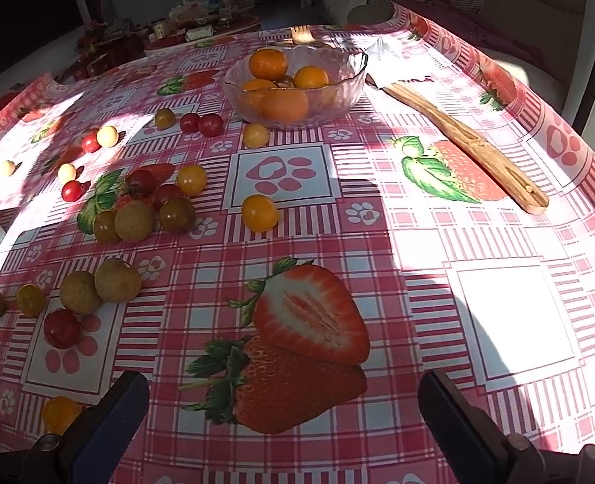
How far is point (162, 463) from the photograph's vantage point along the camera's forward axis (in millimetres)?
104

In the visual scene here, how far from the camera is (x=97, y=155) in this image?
0.925 ft

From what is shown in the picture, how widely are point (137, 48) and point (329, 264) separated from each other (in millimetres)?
4133

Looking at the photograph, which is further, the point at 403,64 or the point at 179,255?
the point at 403,64

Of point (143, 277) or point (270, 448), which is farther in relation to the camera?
point (143, 277)

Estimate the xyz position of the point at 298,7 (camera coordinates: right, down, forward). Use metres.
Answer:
(0.058, -2.911, 3.170)

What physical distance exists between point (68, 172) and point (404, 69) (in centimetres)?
35.8

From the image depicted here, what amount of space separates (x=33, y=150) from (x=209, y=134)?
33.3 cm

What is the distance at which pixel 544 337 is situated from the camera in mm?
127

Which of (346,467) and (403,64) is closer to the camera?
(346,467)

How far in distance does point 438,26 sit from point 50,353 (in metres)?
0.55

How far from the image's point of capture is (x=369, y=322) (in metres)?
0.14

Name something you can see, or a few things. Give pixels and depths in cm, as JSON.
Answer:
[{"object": "crumpled tissue", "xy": [387, 57], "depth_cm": 29.5}, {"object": "fork", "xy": [302, 34], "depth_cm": 45.1}, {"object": "long wooden spatula", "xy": [473, 143], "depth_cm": 22.3}]

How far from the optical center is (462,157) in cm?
22.5

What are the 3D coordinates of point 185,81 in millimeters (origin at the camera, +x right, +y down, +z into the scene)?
(-151, -229, 388)

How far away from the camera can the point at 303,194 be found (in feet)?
0.67

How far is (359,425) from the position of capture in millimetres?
112

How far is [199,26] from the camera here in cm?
149.8
